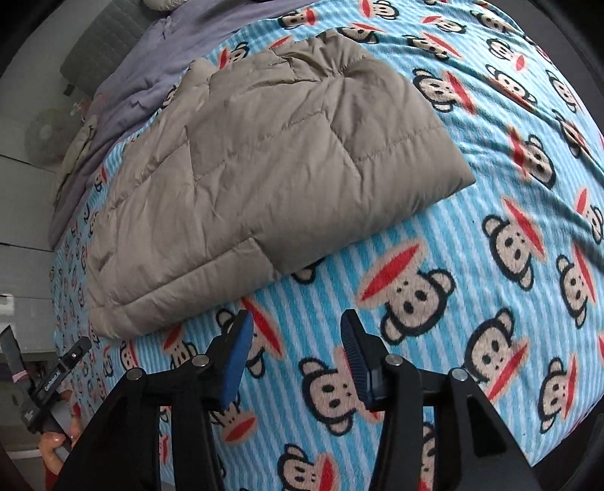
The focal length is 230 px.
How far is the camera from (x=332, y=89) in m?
0.161

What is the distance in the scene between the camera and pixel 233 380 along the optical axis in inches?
2.95

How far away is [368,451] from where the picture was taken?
15.3 cm

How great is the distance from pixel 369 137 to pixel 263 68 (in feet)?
0.487

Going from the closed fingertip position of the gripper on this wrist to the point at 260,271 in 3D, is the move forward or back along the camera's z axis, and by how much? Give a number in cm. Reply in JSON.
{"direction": "forward", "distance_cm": 4.5}

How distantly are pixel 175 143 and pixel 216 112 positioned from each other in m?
0.057

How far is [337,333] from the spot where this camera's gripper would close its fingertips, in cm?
7.9

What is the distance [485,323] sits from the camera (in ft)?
0.482

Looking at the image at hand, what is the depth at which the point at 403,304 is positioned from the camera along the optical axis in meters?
0.177

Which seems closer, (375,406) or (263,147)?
(375,406)

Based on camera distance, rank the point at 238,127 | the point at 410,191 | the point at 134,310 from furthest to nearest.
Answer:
the point at 134,310, the point at 238,127, the point at 410,191

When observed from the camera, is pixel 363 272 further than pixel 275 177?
Yes

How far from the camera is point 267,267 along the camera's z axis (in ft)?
0.563

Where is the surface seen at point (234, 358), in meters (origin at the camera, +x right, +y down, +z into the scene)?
(-0.024, 0.038, 0.081)

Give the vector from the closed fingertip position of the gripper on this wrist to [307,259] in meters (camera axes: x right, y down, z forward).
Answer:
(0.007, -0.036, 0.042)

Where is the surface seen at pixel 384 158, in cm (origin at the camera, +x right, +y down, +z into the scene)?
(5.9, -6.6, 13.7)

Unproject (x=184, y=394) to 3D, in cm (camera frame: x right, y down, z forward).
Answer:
(-3.4, 4.1, 5.6)

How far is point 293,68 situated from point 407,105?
121 mm

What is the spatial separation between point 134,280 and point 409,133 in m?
0.281

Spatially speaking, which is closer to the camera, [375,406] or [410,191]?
[375,406]

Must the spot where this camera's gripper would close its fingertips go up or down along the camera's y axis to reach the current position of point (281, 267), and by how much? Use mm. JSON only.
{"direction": "up", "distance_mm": 30}

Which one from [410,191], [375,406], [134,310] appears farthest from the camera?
[134,310]

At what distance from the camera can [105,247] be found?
0.237 metres

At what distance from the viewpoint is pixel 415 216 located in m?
0.181

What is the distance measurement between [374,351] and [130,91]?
0.922 metres

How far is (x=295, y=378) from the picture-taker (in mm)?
201

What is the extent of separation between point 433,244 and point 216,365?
7.21 inches
